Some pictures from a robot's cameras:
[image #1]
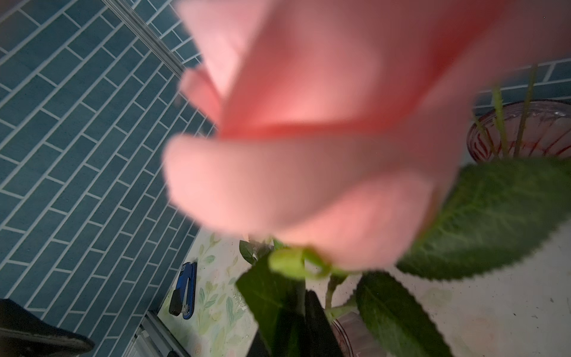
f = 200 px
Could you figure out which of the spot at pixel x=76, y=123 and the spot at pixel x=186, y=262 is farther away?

the spot at pixel x=186, y=262

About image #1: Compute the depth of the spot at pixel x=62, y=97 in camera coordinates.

509 mm

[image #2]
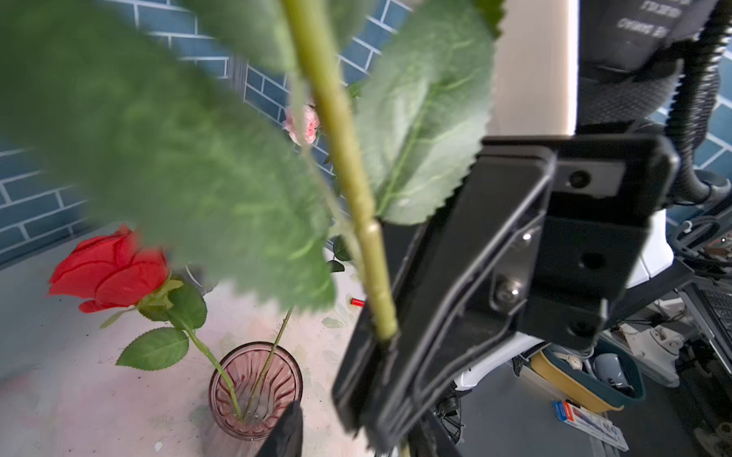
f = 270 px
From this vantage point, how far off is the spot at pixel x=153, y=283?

212 mm

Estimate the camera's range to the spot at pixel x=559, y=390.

747 mm

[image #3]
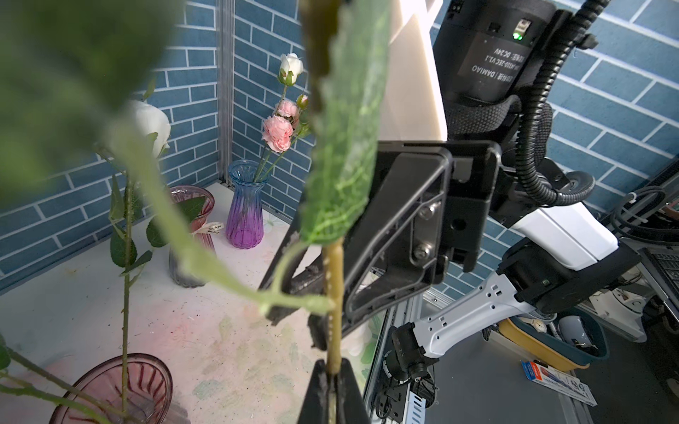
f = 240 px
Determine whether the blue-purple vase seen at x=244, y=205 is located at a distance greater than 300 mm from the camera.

yes

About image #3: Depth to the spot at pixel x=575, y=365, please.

671 mm

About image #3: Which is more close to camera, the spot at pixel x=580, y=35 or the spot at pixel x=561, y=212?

the spot at pixel x=580, y=35

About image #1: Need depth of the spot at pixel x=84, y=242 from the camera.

561 mm

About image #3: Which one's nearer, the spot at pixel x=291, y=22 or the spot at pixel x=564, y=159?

the spot at pixel x=564, y=159

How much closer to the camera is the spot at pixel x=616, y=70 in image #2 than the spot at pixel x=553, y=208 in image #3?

119 mm

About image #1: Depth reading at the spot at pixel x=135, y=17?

594 mm

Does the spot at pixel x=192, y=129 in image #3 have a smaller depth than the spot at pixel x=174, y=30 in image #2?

no

